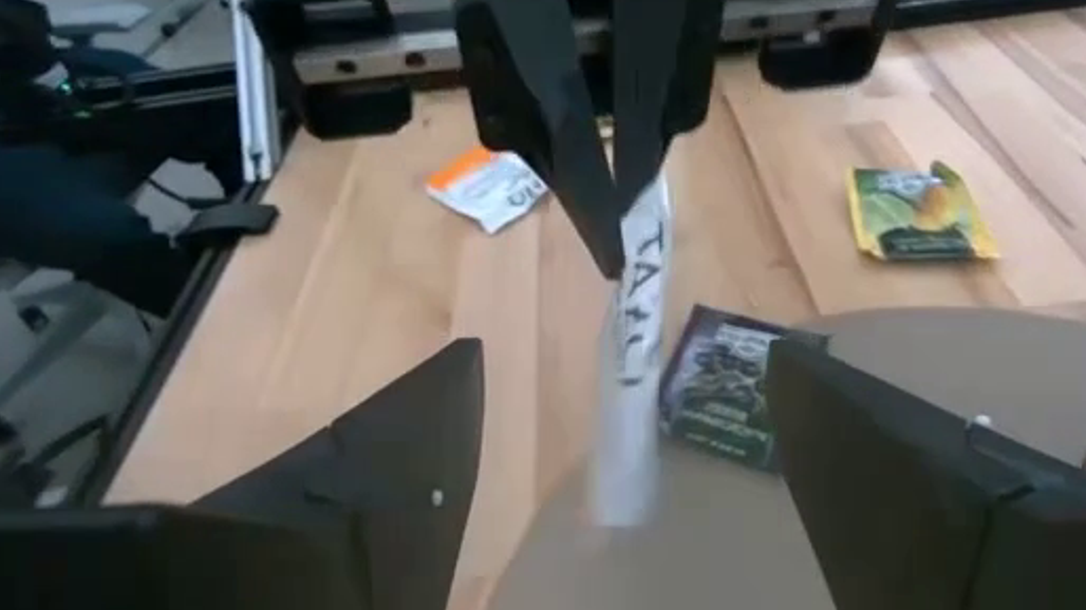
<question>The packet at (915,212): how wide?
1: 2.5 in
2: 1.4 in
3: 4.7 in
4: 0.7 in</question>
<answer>1</answer>
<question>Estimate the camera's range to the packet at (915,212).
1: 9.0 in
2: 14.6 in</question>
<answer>2</answer>
